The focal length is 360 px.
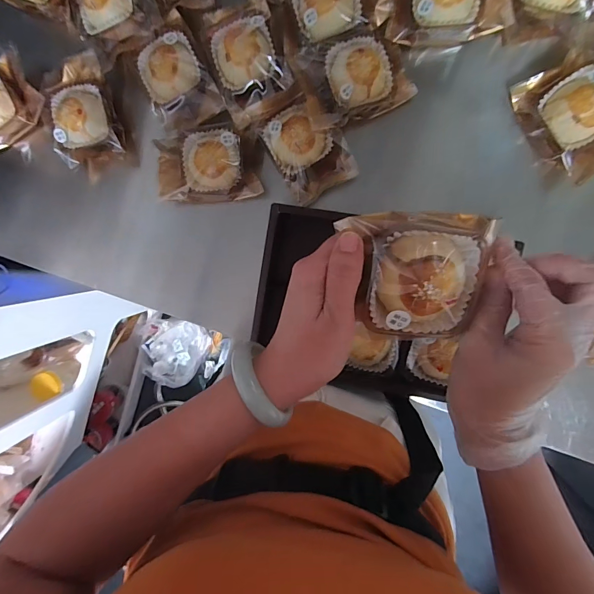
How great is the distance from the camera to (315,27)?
380mm

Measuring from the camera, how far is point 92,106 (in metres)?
0.41

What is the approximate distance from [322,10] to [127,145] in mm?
270

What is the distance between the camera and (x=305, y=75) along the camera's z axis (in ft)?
1.24

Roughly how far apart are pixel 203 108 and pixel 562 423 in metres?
0.56

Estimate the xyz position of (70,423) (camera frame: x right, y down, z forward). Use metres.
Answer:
(-0.630, 0.351, 1.009)

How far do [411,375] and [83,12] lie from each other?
550 mm

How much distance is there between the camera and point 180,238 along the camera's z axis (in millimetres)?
1394

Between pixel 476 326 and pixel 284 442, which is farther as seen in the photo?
pixel 284 442

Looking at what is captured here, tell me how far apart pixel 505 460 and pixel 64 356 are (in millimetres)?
1039

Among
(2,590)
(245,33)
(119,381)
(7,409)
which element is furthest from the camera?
(119,381)

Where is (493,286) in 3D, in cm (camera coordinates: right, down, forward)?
(12.4, -0.6, 22.9)

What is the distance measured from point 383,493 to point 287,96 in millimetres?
403

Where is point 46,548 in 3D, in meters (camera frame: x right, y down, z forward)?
(-0.155, 0.155, 0.224)

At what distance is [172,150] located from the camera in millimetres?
420

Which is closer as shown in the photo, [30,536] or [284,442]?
[30,536]

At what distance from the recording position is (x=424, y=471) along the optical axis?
32.2 cm

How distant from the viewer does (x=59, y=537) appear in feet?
0.75

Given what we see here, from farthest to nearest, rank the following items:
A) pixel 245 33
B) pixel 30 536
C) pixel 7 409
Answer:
pixel 7 409 → pixel 245 33 → pixel 30 536

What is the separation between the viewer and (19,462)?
3.099 ft

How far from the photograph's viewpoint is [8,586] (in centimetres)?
20.6

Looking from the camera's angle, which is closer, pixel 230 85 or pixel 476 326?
pixel 476 326

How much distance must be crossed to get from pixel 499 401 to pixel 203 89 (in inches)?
16.59
